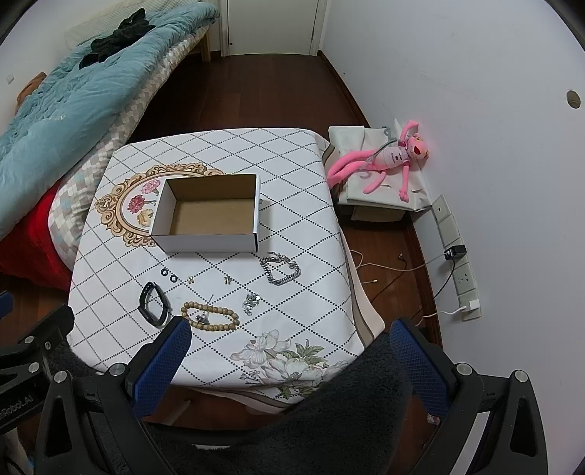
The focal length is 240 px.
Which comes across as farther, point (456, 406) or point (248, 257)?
point (248, 257)

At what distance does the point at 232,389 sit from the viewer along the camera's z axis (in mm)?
320

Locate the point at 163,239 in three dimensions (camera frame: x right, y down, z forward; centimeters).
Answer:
(-21.4, 0.2, 35.3)

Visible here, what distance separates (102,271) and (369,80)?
1465 millimetres

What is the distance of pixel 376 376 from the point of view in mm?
300

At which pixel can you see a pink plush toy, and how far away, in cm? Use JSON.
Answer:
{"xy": [389, 158], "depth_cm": 83.0}

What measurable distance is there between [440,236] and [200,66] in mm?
2241

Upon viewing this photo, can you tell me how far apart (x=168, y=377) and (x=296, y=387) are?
1.101 feet

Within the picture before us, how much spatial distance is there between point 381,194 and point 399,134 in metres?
0.304

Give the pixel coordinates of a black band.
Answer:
(154, 309)

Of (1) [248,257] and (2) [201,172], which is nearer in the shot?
(1) [248,257]

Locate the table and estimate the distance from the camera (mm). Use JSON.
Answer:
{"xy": [304, 227], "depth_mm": 444}

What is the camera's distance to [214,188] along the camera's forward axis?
0.428 m

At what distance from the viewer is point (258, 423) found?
59.9 cm

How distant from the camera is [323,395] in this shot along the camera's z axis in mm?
303

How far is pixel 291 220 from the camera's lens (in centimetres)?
44.9

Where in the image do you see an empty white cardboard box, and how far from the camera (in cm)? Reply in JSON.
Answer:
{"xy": [210, 218], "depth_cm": 43.3}

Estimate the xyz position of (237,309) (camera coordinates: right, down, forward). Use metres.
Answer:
(-0.090, 0.117, 0.365)

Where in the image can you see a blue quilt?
(62, 89)

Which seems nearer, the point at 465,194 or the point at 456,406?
the point at 456,406

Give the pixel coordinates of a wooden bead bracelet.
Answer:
[211, 316]

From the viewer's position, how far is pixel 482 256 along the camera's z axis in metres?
0.542

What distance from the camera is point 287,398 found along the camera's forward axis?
0.351 metres
